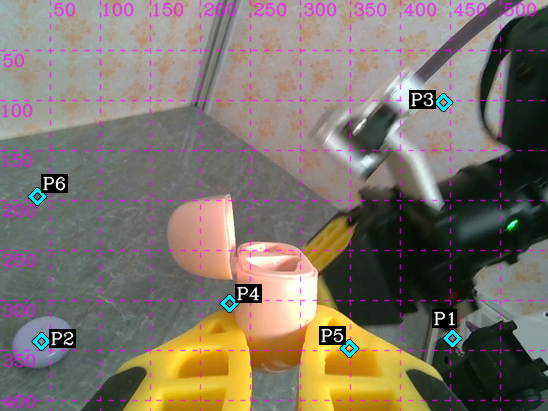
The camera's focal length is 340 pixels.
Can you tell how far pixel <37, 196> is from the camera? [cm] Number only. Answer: 46.5
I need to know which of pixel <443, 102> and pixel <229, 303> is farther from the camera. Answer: pixel <443, 102>
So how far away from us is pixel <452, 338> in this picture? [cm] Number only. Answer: 58.1
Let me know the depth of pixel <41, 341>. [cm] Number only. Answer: 32.0
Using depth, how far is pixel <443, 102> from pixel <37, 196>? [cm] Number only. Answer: 69.3
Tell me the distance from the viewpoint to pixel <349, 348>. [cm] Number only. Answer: 6.9
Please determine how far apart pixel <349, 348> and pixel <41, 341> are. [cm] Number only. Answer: 35.8
